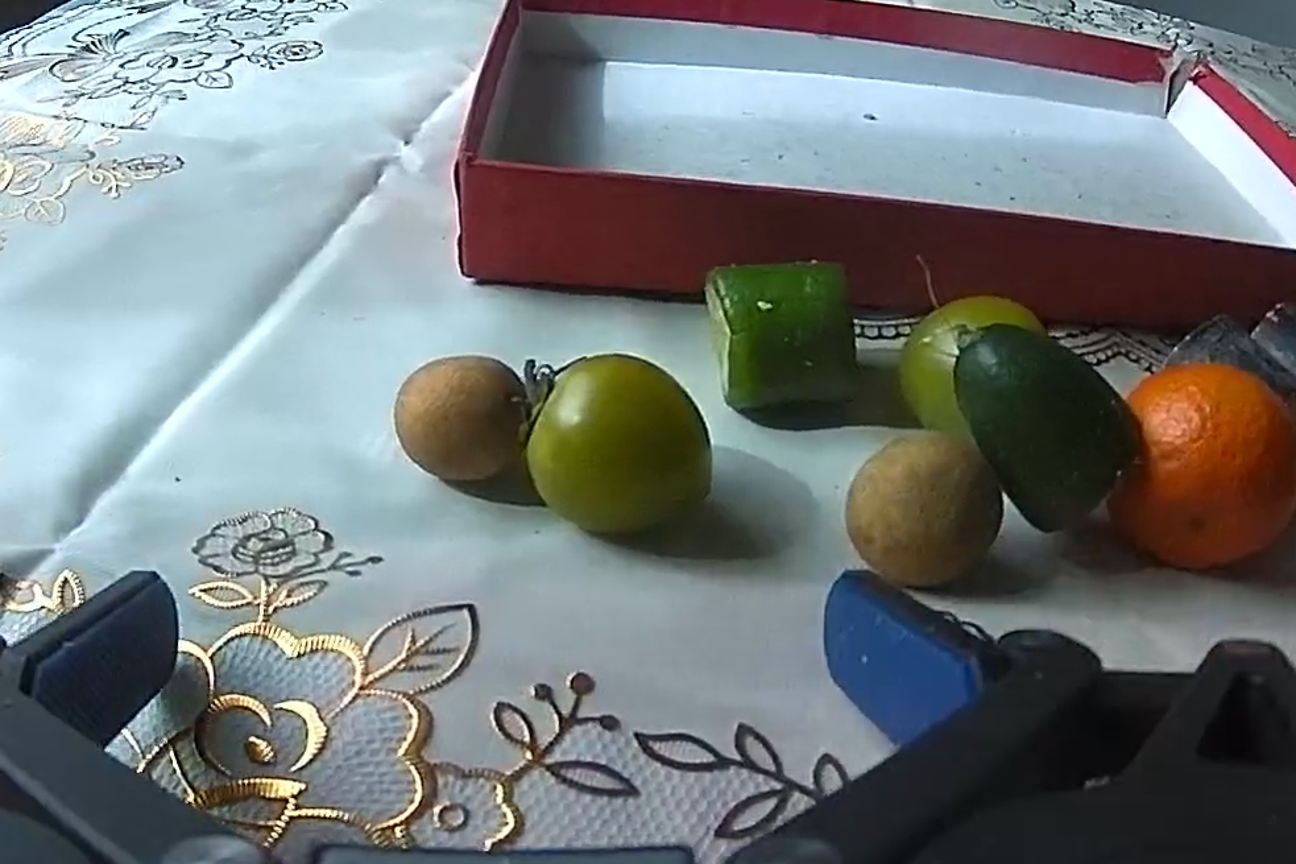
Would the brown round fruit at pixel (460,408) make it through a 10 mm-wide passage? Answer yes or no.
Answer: No
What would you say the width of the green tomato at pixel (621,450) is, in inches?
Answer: The estimated width of the green tomato at pixel (621,450) is 1.3 in.
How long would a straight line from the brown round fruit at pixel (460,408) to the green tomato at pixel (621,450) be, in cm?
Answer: The green tomato at pixel (621,450) lies at a distance from the brown round fruit at pixel (460,408) of about 3.3 cm.
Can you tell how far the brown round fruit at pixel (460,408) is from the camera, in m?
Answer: Seen from the camera, the brown round fruit at pixel (460,408) lies at a depth of 0.185 m.
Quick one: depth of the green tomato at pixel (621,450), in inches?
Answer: Seen from the camera, the green tomato at pixel (621,450) lies at a depth of 6.7 in.
